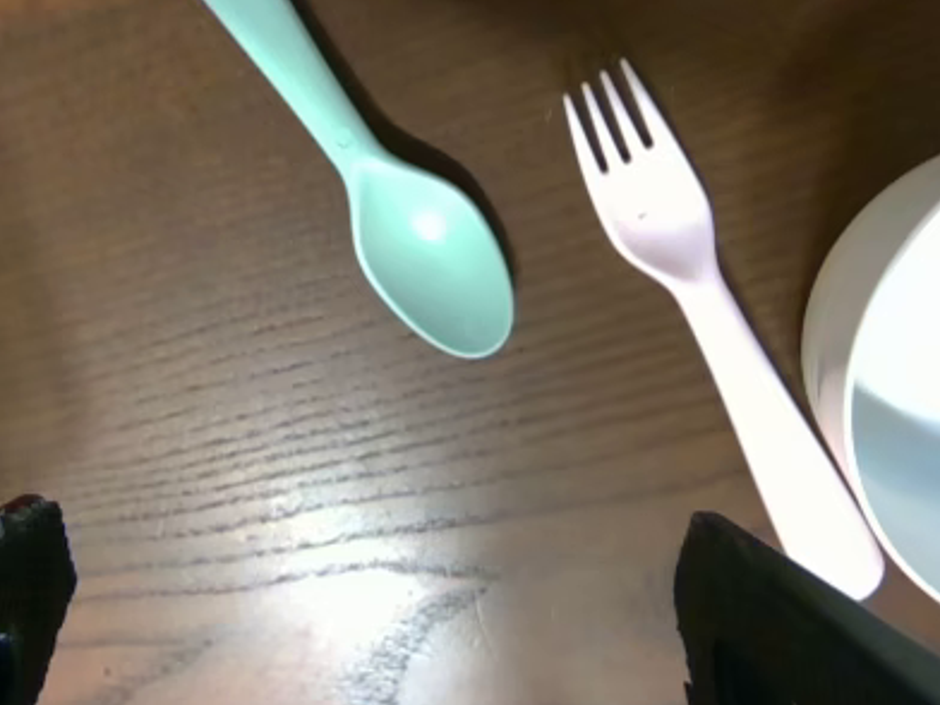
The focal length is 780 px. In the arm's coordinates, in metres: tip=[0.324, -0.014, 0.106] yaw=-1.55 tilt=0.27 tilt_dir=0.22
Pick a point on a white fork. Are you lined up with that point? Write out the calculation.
White fork: pixel (643, 183)
Where the gripper would land: (388, 341)
Offset right in the picture ≈ 0.064 m
Offset up in the picture ≈ 0.044 m
Picture right, in the arm's axes = (cos(yaw), sin(yaw)) = (cos(-1.55), sin(-1.55)) = (0.021, -1.000)
Picture up, in the arm's axes = (-sin(yaw), cos(yaw)) = (1.000, 0.021)
Move = offset right × picture right + offset up × picture up = 0.064 × (0.021, -1.000) + 0.044 × (1.000, 0.021) = (0.045, -0.063) m
Goal = tip + move = (0.324, -0.014) + (0.045, -0.063) = (0.369, -0.077) m
Distance to move = √(0.045² + (-0.063)²) = 0.077 m
Lined up (within 0.02 m)? 0.077 ≥ 0.02, so no
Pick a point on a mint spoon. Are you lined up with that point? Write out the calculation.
Mint spoon: pixel (430, 252)
Where the gripper would land: (388, 341)
Offset right in the picture ≈ 0.011 m
Offset up in the picture ≈ 0.026 m
Picture right, in the arm's axes = (cos(yaw), sin(yaw)) = (cos(-1.55), sin(-1.55)) = (0.021, -1.000)
Picture up, in the arm's axes = (-sin(yaw), cos(yaw)) = (1.000, 0.021)
Move = offset right × picture right + offset up × picture up = 0.011 × (0.021, -1.000) + 0.026 × (1.000, 0.021) = (0.026, -0.010) m
Goal = tip + move = (0.324, -0.014) + (0.026, -0.010) = (0.350, -0.024) m
Distance to move = √(0.026² + (-0.010)²) = 0.028 m
Lined up (within 0.02 m)? 0.028 ≥ 0.02, so no
